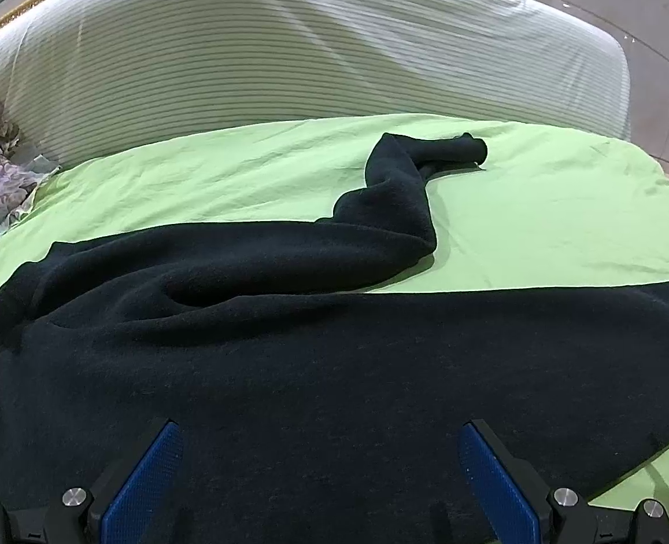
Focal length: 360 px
Straight-line distance, the green bedsheet near [529, 222] to the striped covered headboard near [298, 48]: 0.430 m.
From where the picture was taken, the green bedsheet near [529, 222] is about 0.293 m away.
Comparing how far pixel [388, 428] and pixel [63, 133] are from the camera, the nearer is pixel [388, 428].
Along the camera's viewing axis, the striped covered headboard near [298, 48] is 0.486 m out.
The Euclidean distance from pixel [392, 345] to pixel [63, 133] measures 0.685 m.
The distance between the lens and pixel [473, 335] is 0.197 m.
In this photo, of pixel [392, 345] and pixel [297, 266], the more distant one is pixel [297, 266].
